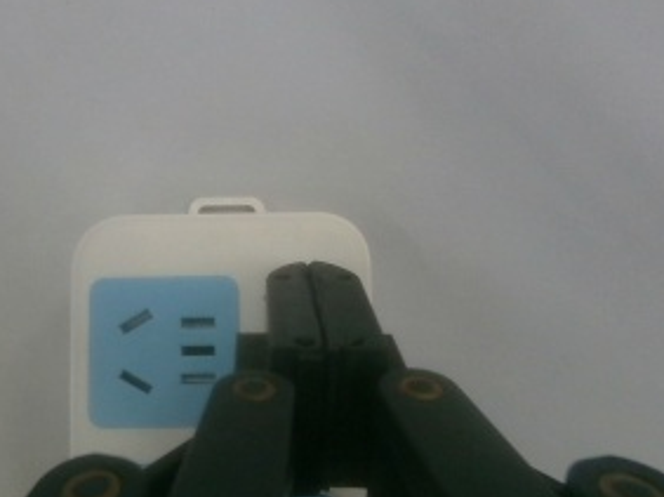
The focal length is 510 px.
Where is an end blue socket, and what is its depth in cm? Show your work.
Pixel: (166, 349)
Edge pixels: (163, 276), (163, 427)
Size in the image = 427 − 276 = 151 px
Actual size ≈ 3.5 cm
Depth = focal length × actual size ÷ size in the image = 510 × 3.5 ÷ 151 = 11.8 cm
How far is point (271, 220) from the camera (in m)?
0.122
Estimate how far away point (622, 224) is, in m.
0.153
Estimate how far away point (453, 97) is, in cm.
15.5
